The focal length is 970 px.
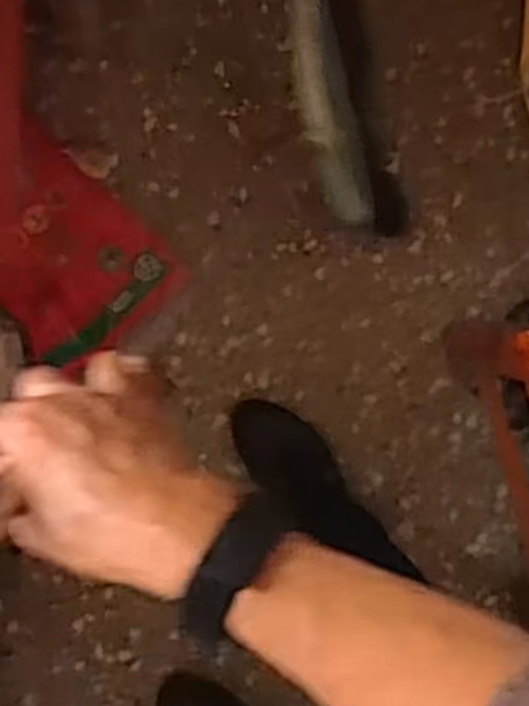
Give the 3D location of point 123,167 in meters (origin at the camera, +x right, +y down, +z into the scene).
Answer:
(-0.183, -0.243, 1.252)

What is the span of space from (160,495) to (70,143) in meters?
0.91

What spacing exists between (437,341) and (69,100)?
568 millimetres

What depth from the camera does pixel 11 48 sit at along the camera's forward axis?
42.41 inches

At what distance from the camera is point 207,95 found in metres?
1.25

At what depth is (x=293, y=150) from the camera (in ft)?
4.10

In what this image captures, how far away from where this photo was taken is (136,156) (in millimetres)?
1255

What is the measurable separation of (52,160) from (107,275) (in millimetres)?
164

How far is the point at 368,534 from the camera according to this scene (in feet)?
3.89

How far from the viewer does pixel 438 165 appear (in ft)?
4.13

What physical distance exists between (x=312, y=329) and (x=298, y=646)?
89.4 cm

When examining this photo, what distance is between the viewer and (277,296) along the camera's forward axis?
49.81 inches

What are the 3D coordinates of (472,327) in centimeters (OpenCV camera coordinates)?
(26.8, -3.6, 125.6)

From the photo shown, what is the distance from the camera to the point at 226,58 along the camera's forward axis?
4.077 ft

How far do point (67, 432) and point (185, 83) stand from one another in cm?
89.2

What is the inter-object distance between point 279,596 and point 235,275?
2.929ft

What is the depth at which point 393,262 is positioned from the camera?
4.101 ft

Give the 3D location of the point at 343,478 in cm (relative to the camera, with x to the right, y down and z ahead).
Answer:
(10.1, 15.4, 126.1)
